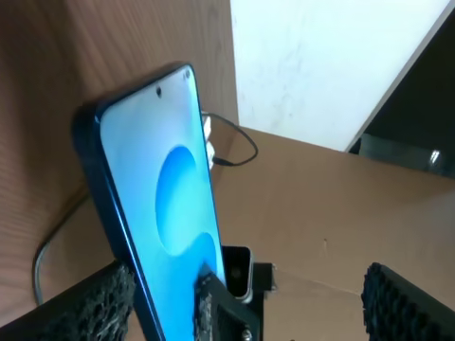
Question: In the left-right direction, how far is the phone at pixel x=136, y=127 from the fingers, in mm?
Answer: left by 34 mm

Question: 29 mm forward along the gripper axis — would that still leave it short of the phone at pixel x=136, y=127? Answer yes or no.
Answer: no

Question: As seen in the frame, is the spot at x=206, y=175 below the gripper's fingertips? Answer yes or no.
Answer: no

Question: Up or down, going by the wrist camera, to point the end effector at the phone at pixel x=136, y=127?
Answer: up

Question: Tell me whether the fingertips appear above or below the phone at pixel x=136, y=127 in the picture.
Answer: below

